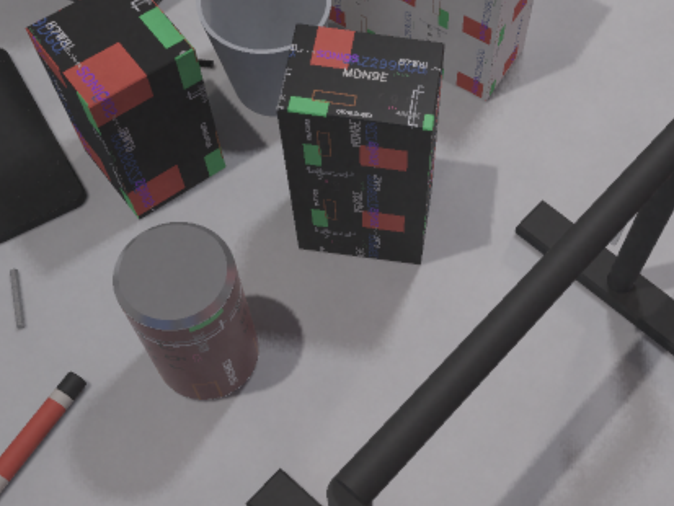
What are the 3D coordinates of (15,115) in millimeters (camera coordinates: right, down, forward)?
(-227, -97, 738)

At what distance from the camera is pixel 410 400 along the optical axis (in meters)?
0.410

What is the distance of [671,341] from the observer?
633mm

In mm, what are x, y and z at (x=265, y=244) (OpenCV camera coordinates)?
(-49, -6, 692)

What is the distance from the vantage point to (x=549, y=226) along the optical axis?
2.220ft

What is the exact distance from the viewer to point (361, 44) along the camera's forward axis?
22.19 inches

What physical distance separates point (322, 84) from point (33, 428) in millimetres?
277

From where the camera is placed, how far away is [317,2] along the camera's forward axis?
27.68 inches

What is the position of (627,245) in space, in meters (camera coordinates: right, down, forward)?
(0.182, -0.005, 0.603)

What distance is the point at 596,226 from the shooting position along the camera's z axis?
1.451 ft

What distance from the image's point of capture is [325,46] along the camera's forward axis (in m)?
0.564

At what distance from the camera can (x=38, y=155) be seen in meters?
0.722

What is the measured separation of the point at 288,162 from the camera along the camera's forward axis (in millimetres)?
591
